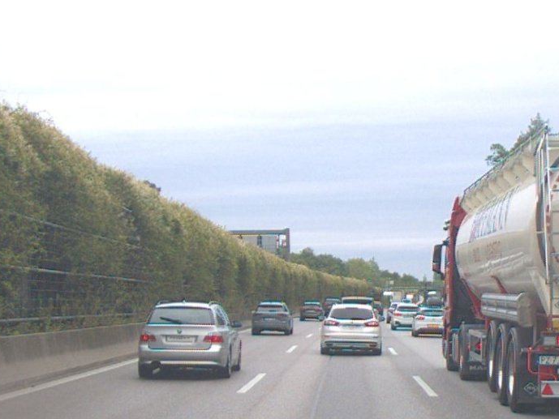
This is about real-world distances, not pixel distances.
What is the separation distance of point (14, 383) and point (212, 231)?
37076mm

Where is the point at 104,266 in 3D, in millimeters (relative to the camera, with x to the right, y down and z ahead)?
(-4642, 1457, 35253)

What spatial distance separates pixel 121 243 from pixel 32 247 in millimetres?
10798

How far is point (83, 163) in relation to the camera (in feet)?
105

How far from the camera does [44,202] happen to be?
95.6 ft

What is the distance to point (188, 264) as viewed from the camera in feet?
164

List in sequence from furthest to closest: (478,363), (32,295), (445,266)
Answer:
(445,266) → (32,295) → (478,363)

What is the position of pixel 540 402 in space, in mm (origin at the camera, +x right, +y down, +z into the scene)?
(3467, 2437, 17093)

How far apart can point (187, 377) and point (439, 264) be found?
7594mm

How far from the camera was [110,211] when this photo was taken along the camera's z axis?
118 feet

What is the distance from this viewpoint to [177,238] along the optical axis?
47.5 metres

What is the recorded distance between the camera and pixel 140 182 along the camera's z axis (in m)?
42.0

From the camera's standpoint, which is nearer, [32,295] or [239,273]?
[32,295]

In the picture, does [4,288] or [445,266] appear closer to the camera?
[4,288]

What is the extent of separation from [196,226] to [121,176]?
15.0 meters

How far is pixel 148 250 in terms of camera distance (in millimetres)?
42833

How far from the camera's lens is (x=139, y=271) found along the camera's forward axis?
39825 millimetres

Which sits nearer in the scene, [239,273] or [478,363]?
[478,363]

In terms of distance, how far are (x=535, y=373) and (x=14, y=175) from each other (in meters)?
11.7

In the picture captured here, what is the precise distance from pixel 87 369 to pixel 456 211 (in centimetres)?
868

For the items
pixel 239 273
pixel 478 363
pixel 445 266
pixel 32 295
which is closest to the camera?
pixel 478 363

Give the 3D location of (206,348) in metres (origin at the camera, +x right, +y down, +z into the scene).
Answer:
(-1.33, 2.46, 24.19)

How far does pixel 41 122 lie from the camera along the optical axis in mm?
28662
